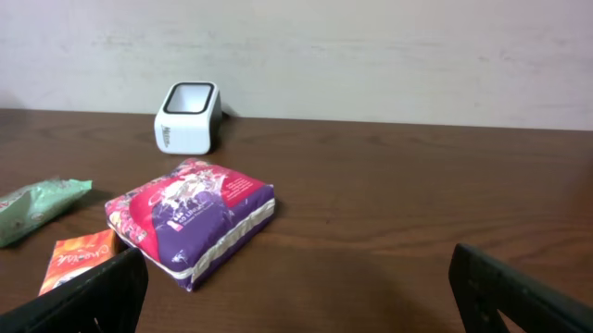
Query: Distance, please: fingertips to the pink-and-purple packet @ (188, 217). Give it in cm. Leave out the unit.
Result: 19.8
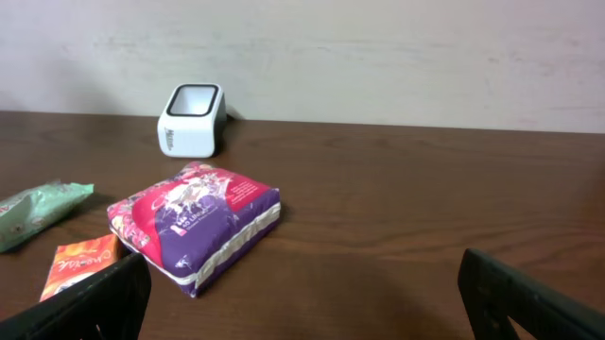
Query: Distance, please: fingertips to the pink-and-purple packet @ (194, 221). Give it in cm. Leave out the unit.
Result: 19.8
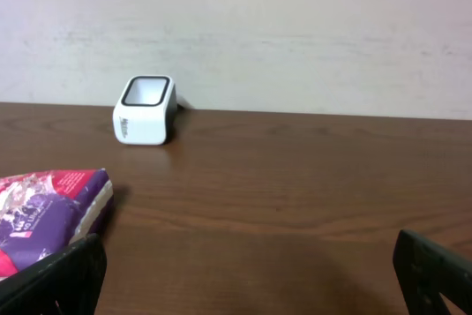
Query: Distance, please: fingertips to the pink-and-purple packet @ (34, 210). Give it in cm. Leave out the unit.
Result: 25.7
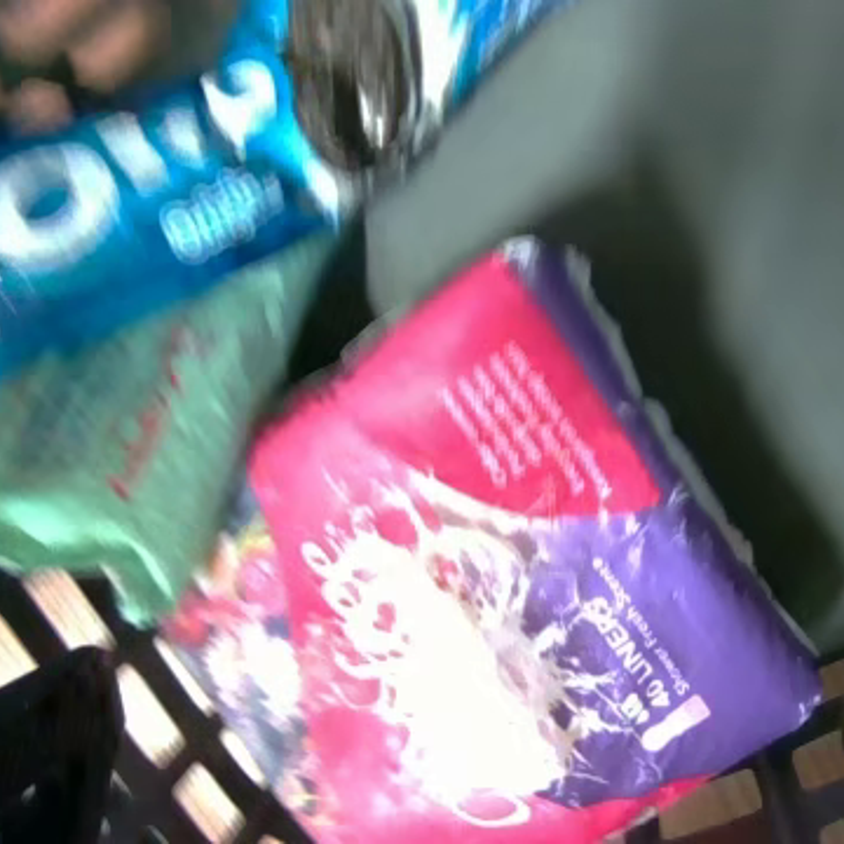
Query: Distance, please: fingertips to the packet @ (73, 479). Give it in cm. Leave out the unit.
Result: 12.6
